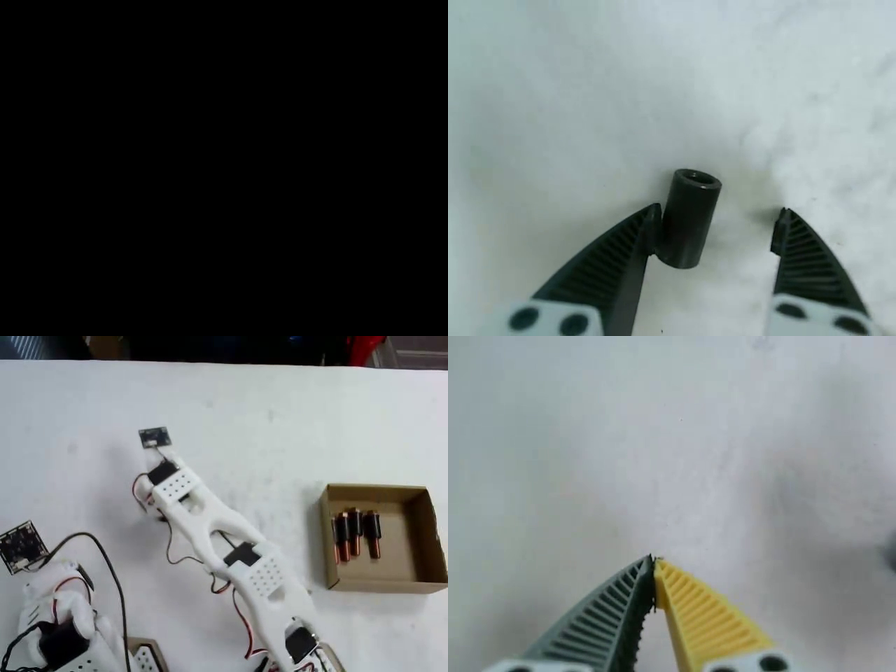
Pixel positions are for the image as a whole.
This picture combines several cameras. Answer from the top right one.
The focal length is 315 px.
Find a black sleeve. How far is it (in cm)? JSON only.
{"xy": [690, 219], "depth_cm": 12.7}
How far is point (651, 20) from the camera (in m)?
0.130
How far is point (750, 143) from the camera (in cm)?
13.9
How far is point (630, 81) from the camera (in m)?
0.136
